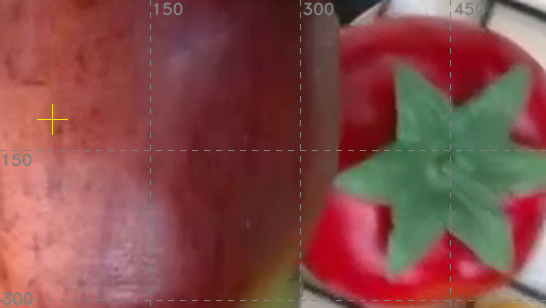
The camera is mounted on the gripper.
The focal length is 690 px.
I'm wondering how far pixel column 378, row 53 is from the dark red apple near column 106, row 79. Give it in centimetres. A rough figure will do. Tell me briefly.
About 9 cm apart.
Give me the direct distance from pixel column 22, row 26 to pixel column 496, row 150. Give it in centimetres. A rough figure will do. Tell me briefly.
Straight line: 10 cm.
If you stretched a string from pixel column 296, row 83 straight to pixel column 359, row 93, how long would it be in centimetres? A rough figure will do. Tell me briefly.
roughly 7 cm
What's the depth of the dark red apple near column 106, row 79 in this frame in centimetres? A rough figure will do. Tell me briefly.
Close to 7 cm.
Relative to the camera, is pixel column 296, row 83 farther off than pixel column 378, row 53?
no
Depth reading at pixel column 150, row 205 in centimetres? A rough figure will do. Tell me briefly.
It's about 7 cm away.
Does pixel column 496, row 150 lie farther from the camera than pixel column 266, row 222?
yes
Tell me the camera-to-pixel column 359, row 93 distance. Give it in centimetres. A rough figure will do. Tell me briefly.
Estimated at 15 cm.
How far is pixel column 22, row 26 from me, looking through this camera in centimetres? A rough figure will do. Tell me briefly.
The camera is 7 cm from pixel column 22, row 26.
